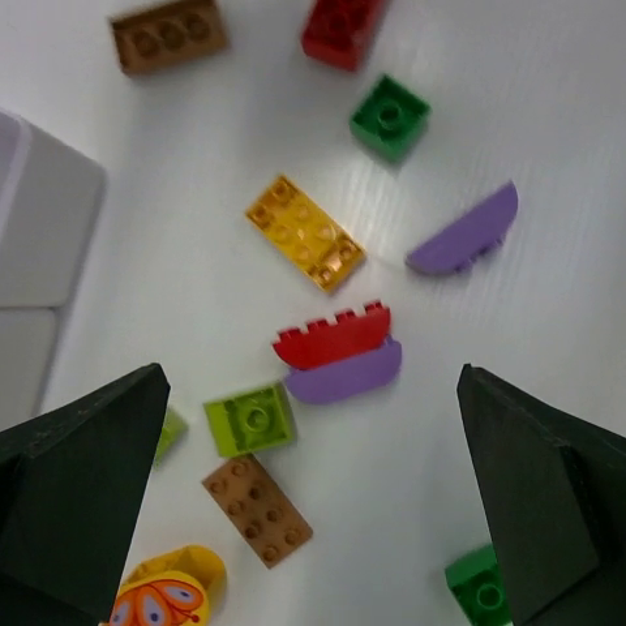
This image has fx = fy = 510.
sensor-to-purple curved brick seen at (451, 251) distance (centimeters):
25.5
sensor-to-yellow brick seen at (298, 227) distance (centimeters):
27.5
breadth of the yellow brick seen at (298, 227) (centimeters):
3.1
estimated width of the purple curved brick seen at (451, 251) (centimeters):
2.1
the purple curved brick seen at (451, 251) tip-to-tip length (centimeters):
5.7
